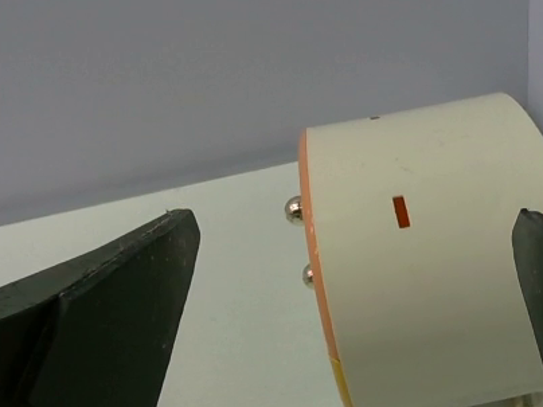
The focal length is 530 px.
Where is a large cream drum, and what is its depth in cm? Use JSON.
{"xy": [430, 270], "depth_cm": 31.6}
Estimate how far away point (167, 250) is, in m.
0.129
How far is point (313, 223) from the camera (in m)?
0.328
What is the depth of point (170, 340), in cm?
13.0
